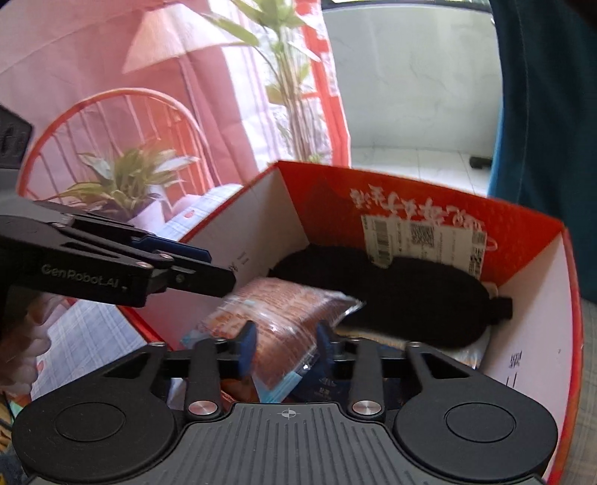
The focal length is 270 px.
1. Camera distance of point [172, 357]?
That's 83 mm.
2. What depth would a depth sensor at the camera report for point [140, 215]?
493 mm, roughly.
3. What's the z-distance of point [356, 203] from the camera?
Depth: 269 mm.
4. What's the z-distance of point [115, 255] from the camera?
Estimated at 103 mm.
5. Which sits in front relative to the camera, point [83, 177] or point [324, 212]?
Looks like point [324, 212].
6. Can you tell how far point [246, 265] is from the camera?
I'd say 283 mm.
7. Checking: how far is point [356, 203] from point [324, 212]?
Roughly 44 mm.
